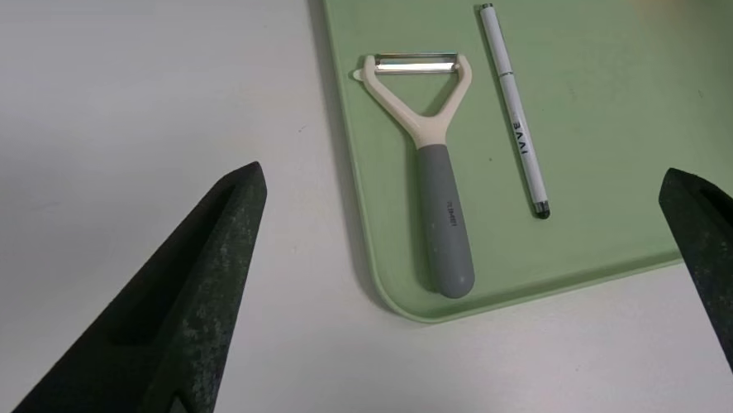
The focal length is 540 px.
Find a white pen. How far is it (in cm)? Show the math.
Location: (525, 146)
Endpoints: (486, 3), (544, 218)
Size in the image = √((544 − 486)² + (218 − 3)²) = 223 px
True size ≈ 14.0 cm
Distance = focal length × true size ÷ size in the image = 540 × 14.0 ÷ 223 = 33.9 cm
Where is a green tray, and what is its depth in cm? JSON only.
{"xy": [664, 76], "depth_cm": 38.2}
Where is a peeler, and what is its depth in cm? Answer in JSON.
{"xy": [425, 127], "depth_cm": 30.3}
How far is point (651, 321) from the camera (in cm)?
34.9
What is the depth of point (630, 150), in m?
0.361
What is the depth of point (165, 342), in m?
0.075
